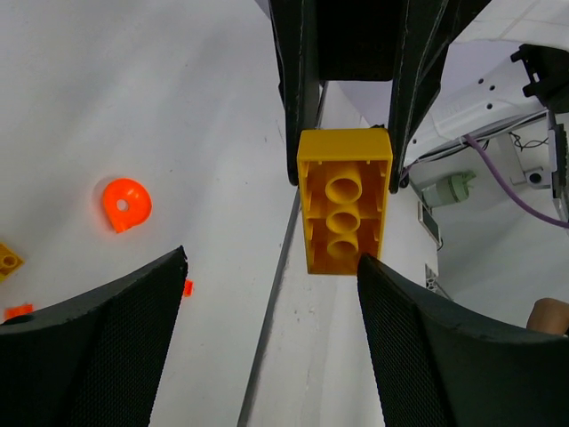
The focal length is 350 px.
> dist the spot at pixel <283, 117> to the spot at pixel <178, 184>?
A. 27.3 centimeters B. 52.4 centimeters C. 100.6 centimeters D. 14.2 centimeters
A
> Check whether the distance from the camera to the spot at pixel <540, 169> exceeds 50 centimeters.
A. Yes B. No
A
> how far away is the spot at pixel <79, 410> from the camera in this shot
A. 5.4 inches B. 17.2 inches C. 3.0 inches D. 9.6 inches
C
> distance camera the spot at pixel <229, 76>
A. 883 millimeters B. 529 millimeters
B
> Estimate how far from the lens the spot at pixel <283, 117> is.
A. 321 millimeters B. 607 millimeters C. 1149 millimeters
B
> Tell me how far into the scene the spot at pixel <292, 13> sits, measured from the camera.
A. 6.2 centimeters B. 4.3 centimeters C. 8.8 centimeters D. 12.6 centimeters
D
